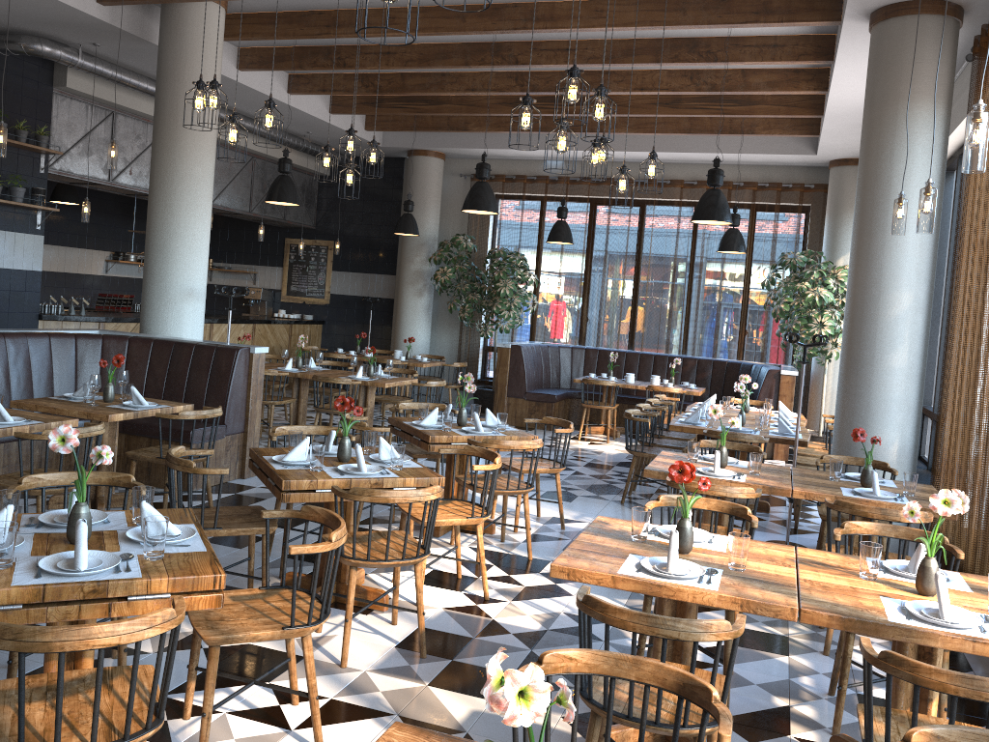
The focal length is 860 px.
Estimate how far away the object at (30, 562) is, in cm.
265.8
